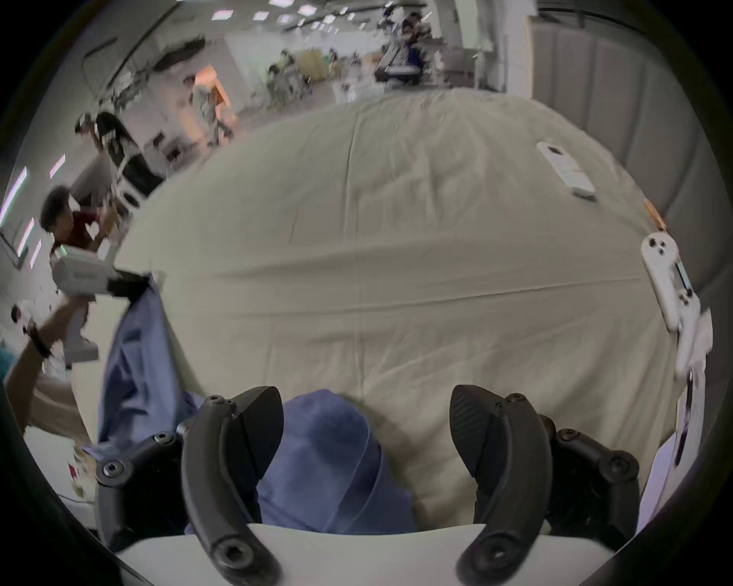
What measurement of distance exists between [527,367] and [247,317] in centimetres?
23.2

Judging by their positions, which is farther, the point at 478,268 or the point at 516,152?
the point at 516,152

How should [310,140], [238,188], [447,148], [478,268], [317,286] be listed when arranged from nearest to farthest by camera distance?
[478,268] → [317,286] → [447,148] → [238,188] → [310,140]

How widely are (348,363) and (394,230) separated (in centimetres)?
12.4

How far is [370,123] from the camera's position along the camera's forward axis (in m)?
0.35

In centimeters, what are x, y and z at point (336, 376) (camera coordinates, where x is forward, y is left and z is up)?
(14.3, 2.1, -5.8)

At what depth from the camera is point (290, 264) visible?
20.0 centimetres

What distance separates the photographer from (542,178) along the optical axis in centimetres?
19.6

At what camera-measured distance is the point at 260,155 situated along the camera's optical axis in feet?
1.29

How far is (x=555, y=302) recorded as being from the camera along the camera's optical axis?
131 mm

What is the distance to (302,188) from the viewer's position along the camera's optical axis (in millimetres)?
265

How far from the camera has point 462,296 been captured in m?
0.15

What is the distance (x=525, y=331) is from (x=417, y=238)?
11.8 centimetres

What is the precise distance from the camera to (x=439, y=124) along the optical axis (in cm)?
30.4

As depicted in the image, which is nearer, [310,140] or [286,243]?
[286,243]

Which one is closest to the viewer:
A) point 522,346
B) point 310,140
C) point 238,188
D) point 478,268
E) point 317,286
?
point 522,346

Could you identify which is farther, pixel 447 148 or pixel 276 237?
pixel 447 148

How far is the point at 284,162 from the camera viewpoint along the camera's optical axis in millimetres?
328

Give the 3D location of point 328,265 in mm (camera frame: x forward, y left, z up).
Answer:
(190, 34, 24)

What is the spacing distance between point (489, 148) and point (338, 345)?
33.7 centimetres

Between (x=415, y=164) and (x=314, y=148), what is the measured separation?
20.5 cm

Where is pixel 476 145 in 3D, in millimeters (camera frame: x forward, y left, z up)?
(250, -165, 223)

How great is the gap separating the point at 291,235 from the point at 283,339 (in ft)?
0.38
